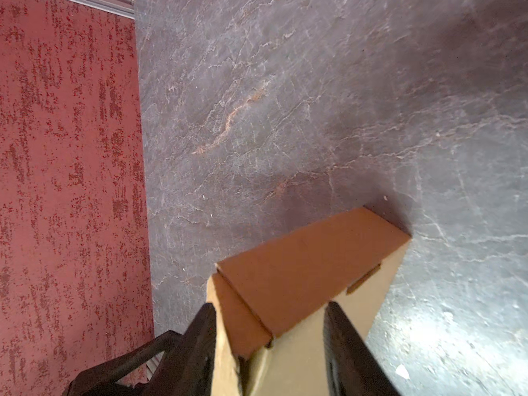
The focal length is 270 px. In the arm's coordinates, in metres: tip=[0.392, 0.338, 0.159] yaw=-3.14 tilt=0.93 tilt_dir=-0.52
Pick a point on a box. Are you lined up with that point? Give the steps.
Box: pixel (271, 287)
Spot straight below the gripper: (297, 299)
Offset right in the picture ≈ -0.012 m
Offset up in the picture ≈ 0.001 m
Picture right, in the arm's axes = (cos(yaw), sin(yaw)) = (cos(-3.14), sin(-3.14)) = (-1.000, -0.002)
Picture up, in the arm's axes = (-sin(yaw), cos(yaw)) = (0.002, -1.000)
Move = offset right · picture right + offset up · picture up = -0.012 · (-1.000, -0.002) + 0.001 · (0.002, -1.000) = (0.012, -0.001) m
Target = tip + move = (0.392, 0.338) + (0.012, -0.001) = (0.404, 0.337) m
Length of the move = √(0.012² + (-0.001)²) = 0.012 m
Lined up (within 0.02 m)? 0.012 < 0.02, so yes
